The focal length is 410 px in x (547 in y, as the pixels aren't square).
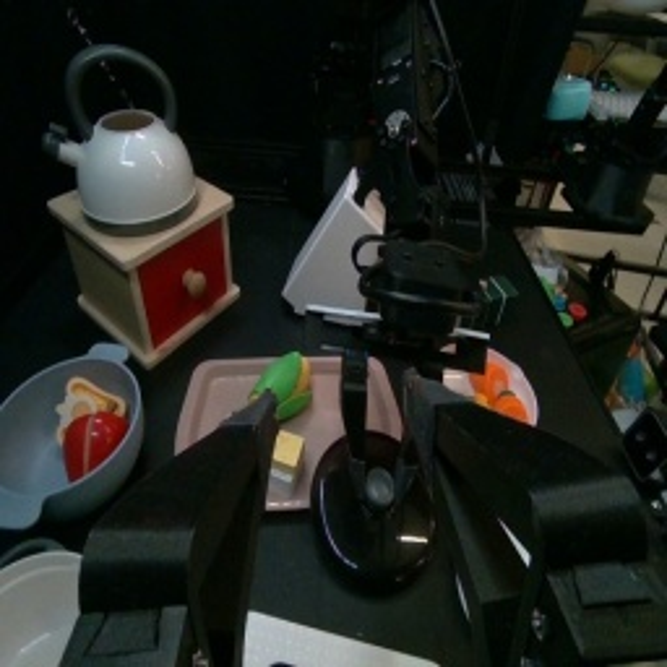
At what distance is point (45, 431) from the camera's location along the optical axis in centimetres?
37.9

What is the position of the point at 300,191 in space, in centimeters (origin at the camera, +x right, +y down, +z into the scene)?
(-5.8, -18.6, 70.0)

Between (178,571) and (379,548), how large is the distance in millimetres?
283

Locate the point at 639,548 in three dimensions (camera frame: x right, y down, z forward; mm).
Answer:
(54, 28, 72)

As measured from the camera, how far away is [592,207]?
0.68 meters

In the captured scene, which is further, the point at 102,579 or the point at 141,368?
the point at 141,368

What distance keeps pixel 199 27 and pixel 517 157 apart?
62.8 centimetres

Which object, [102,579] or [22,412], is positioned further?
[22,412]

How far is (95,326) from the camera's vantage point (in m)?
0.50

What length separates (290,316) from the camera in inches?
20.69

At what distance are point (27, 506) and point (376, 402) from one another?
1.025 ft

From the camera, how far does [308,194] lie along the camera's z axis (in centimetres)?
68.7

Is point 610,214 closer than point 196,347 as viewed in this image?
No

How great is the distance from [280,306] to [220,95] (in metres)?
0.44

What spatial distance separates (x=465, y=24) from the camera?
734 mm

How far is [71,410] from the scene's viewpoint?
1.211 feet

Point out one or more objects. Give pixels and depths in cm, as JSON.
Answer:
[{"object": "white kettle", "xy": [126, 170], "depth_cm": 39.8}, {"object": "pink board", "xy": [217, 399], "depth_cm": 43.1}, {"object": "blue bowl", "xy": [66, 431], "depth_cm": 35.5}]

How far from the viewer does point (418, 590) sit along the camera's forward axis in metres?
0.33
